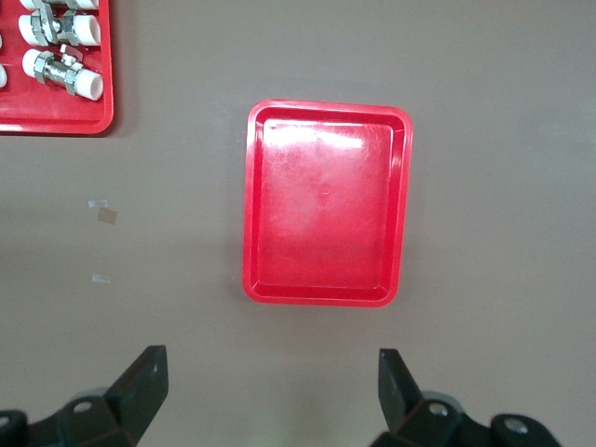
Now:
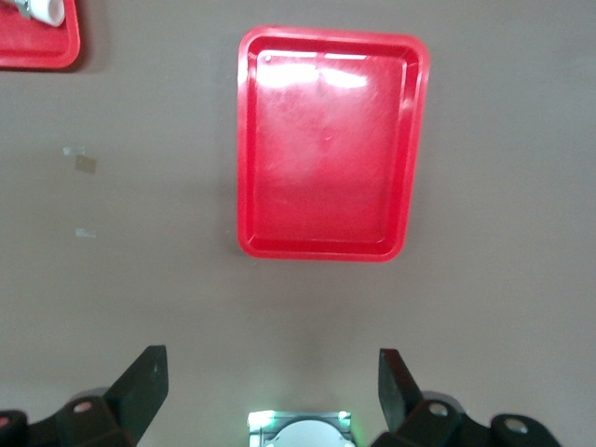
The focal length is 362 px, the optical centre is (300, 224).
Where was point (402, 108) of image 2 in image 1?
[391, 167]
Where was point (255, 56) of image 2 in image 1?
[262, 124]
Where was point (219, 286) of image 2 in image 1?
[223, 331]
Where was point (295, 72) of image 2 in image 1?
[297, 136]
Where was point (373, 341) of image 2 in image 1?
[373, 387]
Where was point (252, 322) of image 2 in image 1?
[254, 368]
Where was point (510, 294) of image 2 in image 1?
[503, 340]
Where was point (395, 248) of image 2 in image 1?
[390, 293]
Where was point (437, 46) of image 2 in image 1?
[419, 115]
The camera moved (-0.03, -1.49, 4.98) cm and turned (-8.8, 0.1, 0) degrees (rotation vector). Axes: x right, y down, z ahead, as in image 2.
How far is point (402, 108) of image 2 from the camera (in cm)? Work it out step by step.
In image 1: (391, 167)
Lens distortion: small
With the camera's turn undone = (391, 167) rotated by (8.8, -0.1, 0) degrees = (394, 108)
Shift in x = 394 - 402 = -8 px, too small to triangulate
Estimated depth ~ 53.4 cm
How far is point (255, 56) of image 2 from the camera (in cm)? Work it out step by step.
In image 1: (262, 124)
Lens distortion: small
With the camera's turn undone = (262, 124) rotated by (8.8, -0.1, 0) degrees = (259, 61)
Shift in y = 61 - 56 = 5 px, too small to triangulate
Estimated depth ~ 50.8 cm
